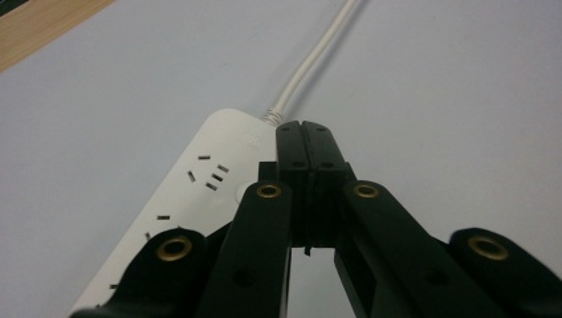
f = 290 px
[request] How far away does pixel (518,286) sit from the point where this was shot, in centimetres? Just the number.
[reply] 5.1
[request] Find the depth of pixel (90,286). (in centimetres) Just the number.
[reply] 15.0
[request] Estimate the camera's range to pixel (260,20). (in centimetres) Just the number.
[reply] 26.0
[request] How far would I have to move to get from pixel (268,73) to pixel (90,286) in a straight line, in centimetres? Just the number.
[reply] 18.7
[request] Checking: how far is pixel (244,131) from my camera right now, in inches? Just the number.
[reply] 7.1
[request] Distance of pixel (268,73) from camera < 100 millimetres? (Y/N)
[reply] N.
